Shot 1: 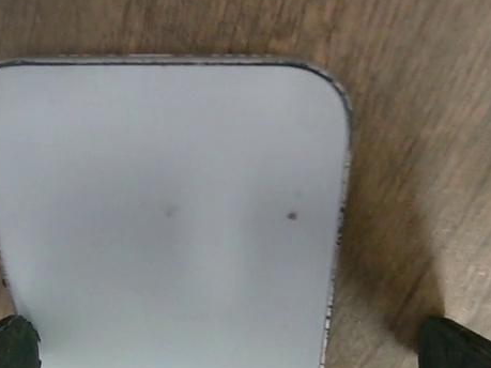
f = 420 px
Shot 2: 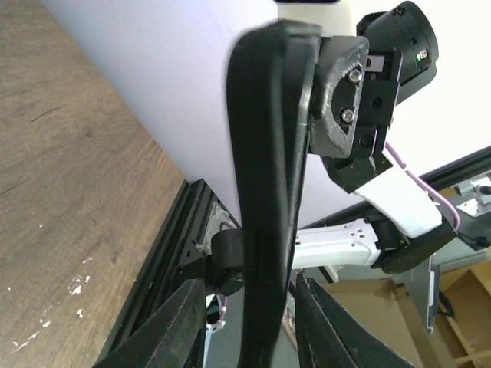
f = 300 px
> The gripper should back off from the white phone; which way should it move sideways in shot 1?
right
